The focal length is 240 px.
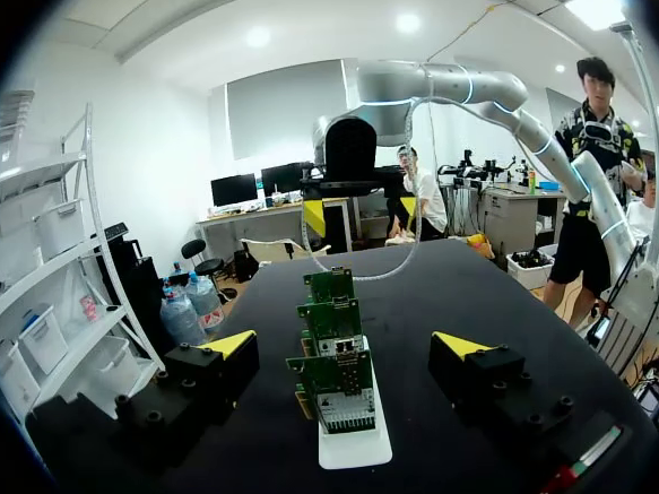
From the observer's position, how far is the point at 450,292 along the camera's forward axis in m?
0.463

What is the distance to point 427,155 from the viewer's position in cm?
284.5

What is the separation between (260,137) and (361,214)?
1687 mm

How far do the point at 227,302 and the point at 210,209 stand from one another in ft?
4.285

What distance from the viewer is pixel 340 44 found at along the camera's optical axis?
2061 mm

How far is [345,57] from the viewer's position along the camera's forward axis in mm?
2365

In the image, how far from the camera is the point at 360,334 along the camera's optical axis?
0.808ft

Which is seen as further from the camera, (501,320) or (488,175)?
(488,175)

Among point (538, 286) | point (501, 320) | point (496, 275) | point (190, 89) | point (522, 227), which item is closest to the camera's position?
point (501, 320)

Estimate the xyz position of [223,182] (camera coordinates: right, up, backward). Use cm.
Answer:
(-135.1, 81.1, -272.7)

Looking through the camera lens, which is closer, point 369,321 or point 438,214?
point 369,321

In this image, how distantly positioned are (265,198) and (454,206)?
2186mm

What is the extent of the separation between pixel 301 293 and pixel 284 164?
8.889ft

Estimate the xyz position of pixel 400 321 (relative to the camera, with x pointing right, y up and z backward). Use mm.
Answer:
(130, -138, -410)

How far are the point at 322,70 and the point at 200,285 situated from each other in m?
2.877

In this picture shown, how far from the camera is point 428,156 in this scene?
2847 mm

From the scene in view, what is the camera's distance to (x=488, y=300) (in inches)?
15.79

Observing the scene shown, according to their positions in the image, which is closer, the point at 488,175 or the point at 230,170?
the point at 488,175

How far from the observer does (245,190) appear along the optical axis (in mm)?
2796

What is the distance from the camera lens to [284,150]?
113.88 inches

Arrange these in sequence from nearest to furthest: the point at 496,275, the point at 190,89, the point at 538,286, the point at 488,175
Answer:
the point at 496,275
the point at 538,286
the point at 488,175
the point at 190,89

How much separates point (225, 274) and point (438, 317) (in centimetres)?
293.1

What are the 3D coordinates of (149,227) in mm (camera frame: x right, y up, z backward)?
(-1699, 181, -1771)
